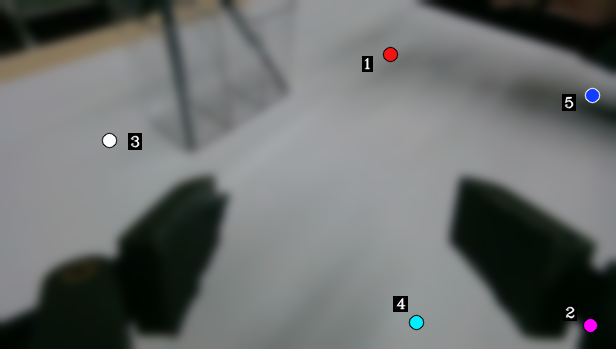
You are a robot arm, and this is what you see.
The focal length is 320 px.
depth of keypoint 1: 0.398 metres.
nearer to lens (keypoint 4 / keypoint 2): Keypoint 2.
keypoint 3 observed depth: 0.256 metres.
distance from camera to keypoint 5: 0.379 metres.
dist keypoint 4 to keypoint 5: 0.387 metres.
